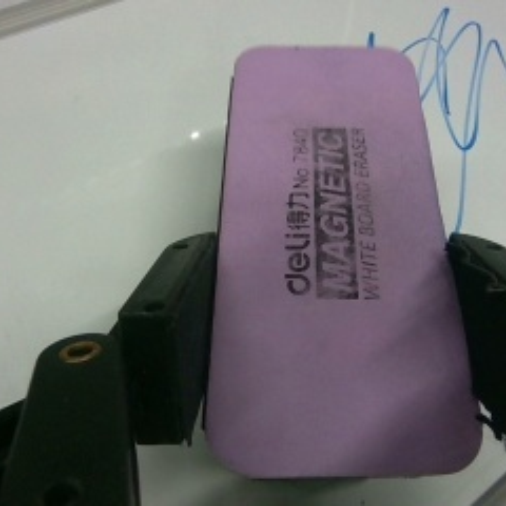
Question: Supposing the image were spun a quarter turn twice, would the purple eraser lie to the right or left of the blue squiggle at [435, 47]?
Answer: right

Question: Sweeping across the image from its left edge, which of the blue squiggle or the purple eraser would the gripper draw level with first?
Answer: the purple eraser

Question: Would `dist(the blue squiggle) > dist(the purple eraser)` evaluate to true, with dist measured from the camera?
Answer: yes

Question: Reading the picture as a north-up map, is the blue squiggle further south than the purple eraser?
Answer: no

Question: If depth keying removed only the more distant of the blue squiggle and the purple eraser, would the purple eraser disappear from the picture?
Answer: no

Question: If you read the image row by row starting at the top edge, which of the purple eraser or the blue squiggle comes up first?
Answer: the blue squiggle

